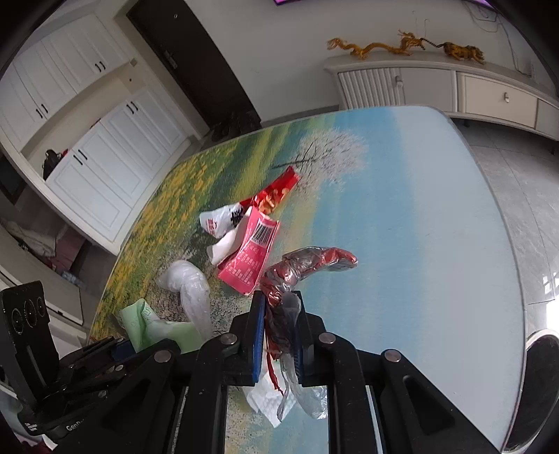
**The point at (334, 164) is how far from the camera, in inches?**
It's roughly 8.8 inches from the lens.

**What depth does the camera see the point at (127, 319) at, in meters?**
Roughly 0.119 meters from the viewpoint.

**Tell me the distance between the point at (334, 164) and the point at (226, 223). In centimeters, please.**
Around 13.4 centimeters.

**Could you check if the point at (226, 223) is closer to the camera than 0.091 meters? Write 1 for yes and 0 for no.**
0

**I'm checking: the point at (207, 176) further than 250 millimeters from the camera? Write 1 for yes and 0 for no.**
1

